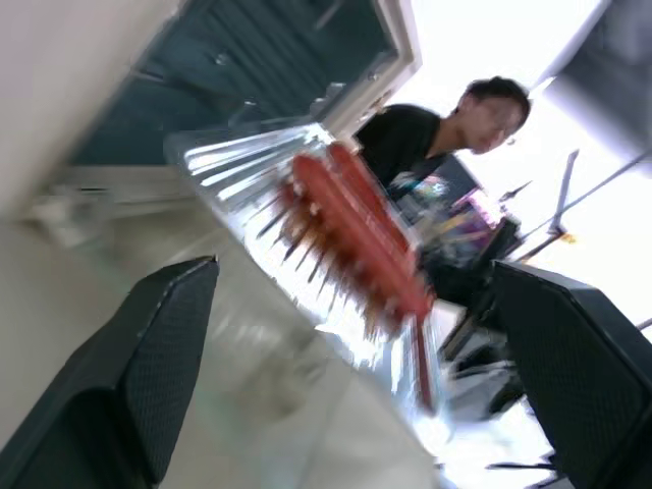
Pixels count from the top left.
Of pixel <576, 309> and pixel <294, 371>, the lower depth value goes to pixel <576, 309>.
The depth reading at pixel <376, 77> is 39.3 cm.
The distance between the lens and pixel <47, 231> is 17.4 cm.
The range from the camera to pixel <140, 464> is 6.5 cm.
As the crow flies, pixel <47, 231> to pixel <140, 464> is 14.8 cm.
